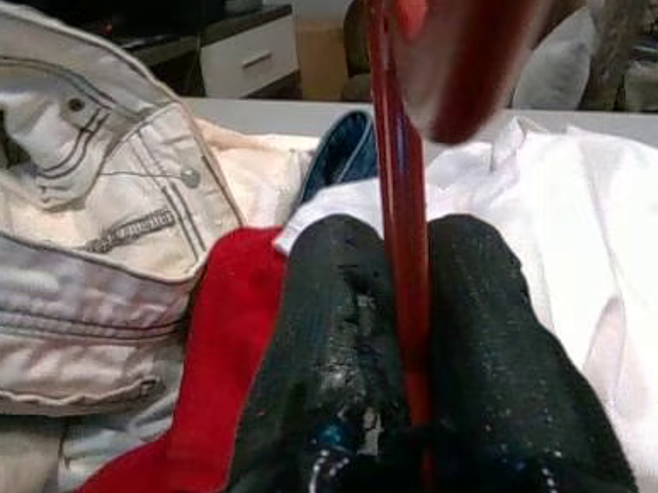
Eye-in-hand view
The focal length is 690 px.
Which is at a greater distance from the camera, point column 289, row 310 or point column 89, row 453?
Answer: Point column 89, row 453.
Which is at a greater distance from the camera, point column 565, row 216 or point column 354, row 153?
Answer: Point column 354, row 153.
Which is at a greater distance from the camera, point column 645, row 359 or point column 471, row 65?
Answer: Point column 645, row 359.
how far away is point column 118, row 255 from the camera in this shot
I need it in centimetres. No need to be exact. Spell it out.
Answer: Thirty-six centimetres.
Estimate the distance that separates point column 471, row 65 and point column 645, row 359. I need it in centimetres. No need to be exact. Spell it out.
Answer: Seventeen centimetres.
how far apart point column 354, row 153 and point column 89, row 453
I need it in centimetres. No need to be exact. Spell it out.
Answer: Twenty-one centimetres.
Between point column 289, row 310 and point column 118, row 255, how far is it? I need it in centimetres. No need to be exact. Spell it out.
Answer: Thirty centimetres.
